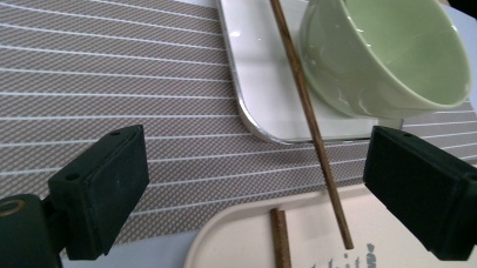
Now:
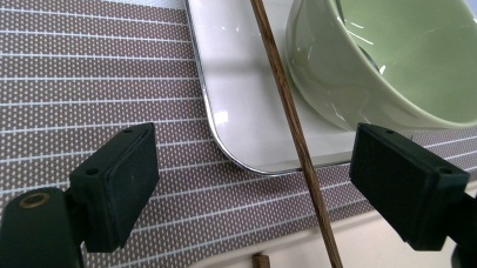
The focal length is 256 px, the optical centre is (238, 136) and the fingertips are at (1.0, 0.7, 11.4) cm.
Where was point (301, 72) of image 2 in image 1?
[313, 65]
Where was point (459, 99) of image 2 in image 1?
[446, 89]
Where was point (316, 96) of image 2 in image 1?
[325, 85]
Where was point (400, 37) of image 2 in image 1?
[394, 39]
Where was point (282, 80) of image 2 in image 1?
[297, 68]
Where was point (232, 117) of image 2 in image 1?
[253, 99]
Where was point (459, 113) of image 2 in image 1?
[446, 97]
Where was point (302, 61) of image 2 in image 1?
[314, 55]
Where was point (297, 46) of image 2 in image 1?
[310, 43]
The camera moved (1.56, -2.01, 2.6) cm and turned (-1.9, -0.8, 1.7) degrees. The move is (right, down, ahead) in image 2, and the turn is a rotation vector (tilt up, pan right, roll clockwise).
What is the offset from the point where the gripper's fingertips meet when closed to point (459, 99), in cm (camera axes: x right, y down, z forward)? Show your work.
Match in image 1: (446, 89)
Lens distortion: small
Without the rotation = (446, 89) rotated by (1.9, 0.8, -1.7) degrees = (452, 73)
Parallax in y = 73 - 99 = -26 px
Pixels from centre = 73 - 136 = -63 px
Depth = (focal length · move down - pixels from centre · move ahead) / parallax = (256 · (-2.01) - (-63) · 2.6) / (-26) = (-514.56 - (-163.8)) / (-26) = -350.76 / (-26) = 13.5 cm
Right of the camera ≈ 11.8 cm
Down from the camera ≈ -2.0 cm
From the fingertips = (right, down, depth) - fingertips = (11.8, -2.0, 13.5) - (1.0, 0.7, 11.4) = (10.8, -2.7, 2.1) cm
Between the fingers? no
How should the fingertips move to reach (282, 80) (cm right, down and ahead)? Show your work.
Match in image 1: (297, 68)
Lens distortion: small
Without the rotation = (297, 68) rotated by (1.9, 0.8, -1.7) degrees = (299, 57)
Parallax in y = 57 - 80 = -23 px
Pixels from centre = 57 - 136 = -79 px
Depth = (focal length · move down - pixels from centre · move ahead) / parallax = (256 · (-2.01) - (-79) · 2.6) / (-23) = (-514.56 - (-205.4)) / (-23) = -309.16 / (-23) = 13.4 cm
Right of the camera = (x - centre x) · depth / focal length = (282 - 238) · 13.4 / 256 = 2.3 cm
Down from the camera = (y - centre y) · depth / focal length = (80 - 136) · 13.4 / 256 = -2.9 cm
From the fingertips = (right, down, depth) - fingertips = (2.3, -2.9, 13.4) - (1.0, 0.7, 11.4) = (1.3, -3.6, 2.0) cm
Between the fingers? no
